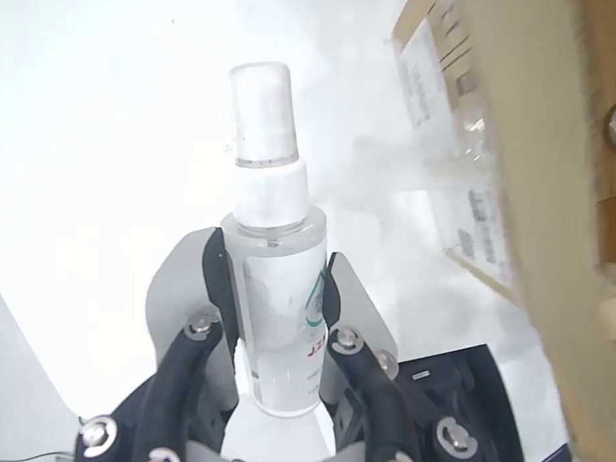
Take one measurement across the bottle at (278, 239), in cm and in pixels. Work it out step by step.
Real size ≈ 3.5 cm
Edges: (227, 248), (325, 231)
Size in pixels = √((325 − 227)² + (248 − 231)²) = 99 px
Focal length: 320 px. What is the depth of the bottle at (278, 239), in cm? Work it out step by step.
Distance from the camera = focal length × real size / size in pixels = 320 × 3.5 / 99 = 11.3 cm
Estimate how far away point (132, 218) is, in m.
0.39
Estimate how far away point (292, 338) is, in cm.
12.4
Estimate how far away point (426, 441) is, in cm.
7.1
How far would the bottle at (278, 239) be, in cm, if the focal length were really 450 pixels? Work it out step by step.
Distance from the camera = focal length × real size / size in pixels = 450 × 3.5 / 99 = 15.9 cm
